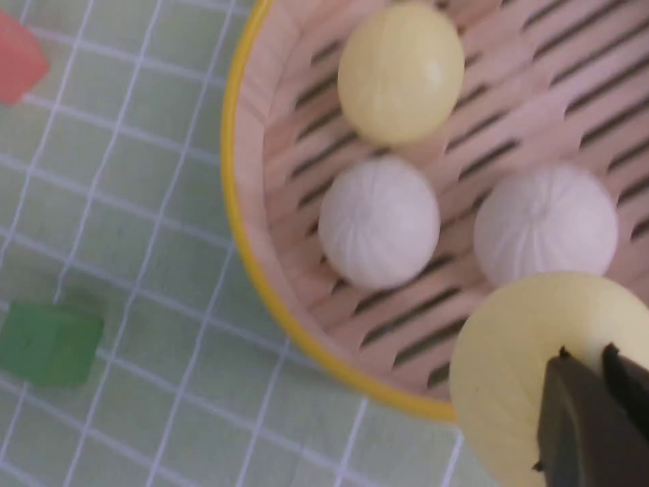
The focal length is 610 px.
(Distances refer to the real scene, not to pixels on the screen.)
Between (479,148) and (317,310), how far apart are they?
10.4cm

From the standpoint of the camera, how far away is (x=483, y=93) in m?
0.277

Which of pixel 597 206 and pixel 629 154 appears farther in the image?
pixel 629 154

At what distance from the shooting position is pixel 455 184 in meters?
0.275

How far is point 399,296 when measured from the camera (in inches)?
10.92

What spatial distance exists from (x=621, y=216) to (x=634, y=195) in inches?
0.45

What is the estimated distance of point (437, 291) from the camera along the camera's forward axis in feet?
0.893

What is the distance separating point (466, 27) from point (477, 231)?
0.326ft

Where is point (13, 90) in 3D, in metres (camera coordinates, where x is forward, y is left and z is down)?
(0.411, 0.202, -0.099)

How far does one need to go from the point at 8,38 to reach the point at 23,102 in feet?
0.157

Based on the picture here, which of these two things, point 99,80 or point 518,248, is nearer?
point 518,248

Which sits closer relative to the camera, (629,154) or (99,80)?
(629,154)

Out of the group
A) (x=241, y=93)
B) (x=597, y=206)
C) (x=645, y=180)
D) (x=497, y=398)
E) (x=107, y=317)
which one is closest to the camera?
(x=497, y=398)

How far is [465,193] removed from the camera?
274 mm

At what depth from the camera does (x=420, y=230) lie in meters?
0.253

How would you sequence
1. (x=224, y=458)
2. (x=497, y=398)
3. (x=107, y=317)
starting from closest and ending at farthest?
(x=497, y=398) < (x=224, y=458) < (x=107, y=317)

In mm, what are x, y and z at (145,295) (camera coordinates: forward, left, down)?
(367, 106, 31)

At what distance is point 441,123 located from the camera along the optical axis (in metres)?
0.270

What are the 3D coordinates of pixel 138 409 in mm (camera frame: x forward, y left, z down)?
(358, 107, 96)

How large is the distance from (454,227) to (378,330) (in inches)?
2.31

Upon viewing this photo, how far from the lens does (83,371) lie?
1.215 ft

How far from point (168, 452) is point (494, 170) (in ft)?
0.767

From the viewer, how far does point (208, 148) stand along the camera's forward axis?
0.362m
